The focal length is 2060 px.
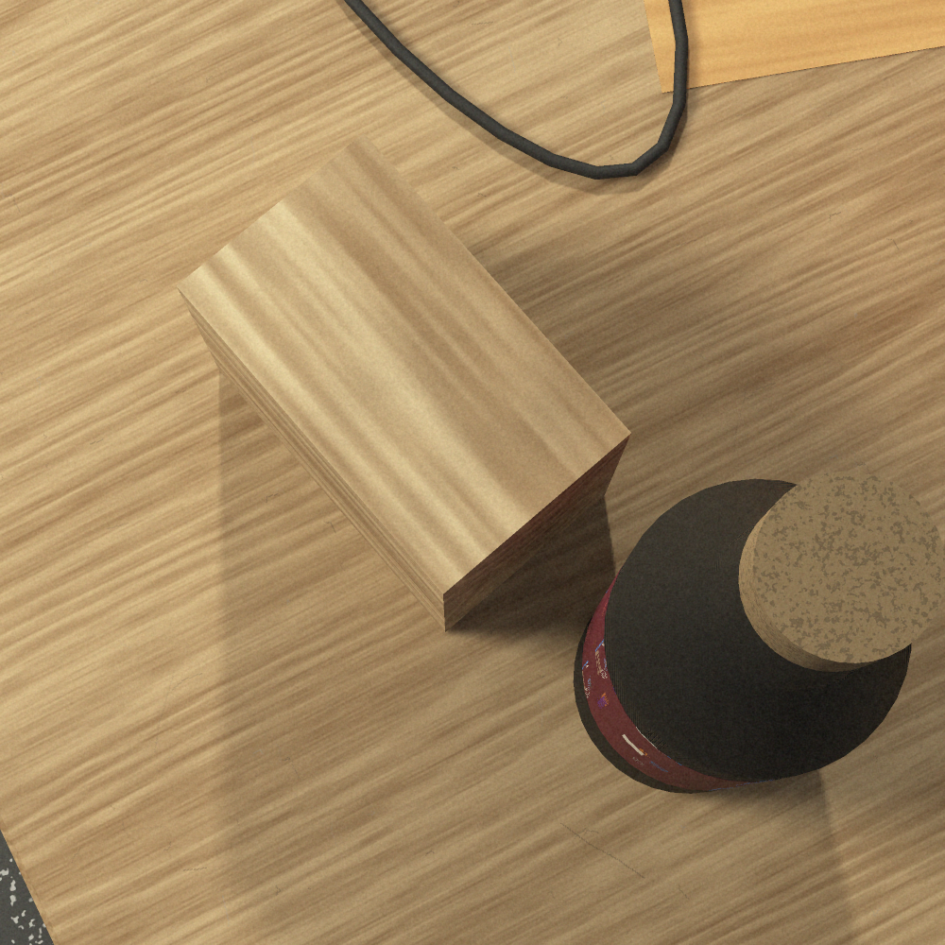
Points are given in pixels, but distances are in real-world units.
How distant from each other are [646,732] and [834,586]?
0.110 m

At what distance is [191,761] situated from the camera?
541mm

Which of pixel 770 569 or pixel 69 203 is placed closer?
pixel 770 569

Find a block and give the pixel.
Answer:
[404,381]

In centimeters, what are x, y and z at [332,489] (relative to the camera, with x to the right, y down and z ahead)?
(-3.6, 0.4, 52.2)

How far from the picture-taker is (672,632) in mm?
384

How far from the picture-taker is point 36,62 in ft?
1.885

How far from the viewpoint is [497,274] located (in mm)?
565

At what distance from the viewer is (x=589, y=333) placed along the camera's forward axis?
562mm

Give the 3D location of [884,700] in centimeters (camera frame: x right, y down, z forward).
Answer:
(8.0, 4.4, 39.9)

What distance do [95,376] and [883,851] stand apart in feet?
0.805

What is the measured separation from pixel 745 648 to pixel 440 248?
0.159m

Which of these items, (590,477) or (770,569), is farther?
(590,477)

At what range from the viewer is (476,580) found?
0.493 metres

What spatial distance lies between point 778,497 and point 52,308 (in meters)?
0.246

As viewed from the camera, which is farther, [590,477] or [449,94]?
[449,94]

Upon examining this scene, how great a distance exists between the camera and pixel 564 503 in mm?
491

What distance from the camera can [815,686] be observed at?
0.359m
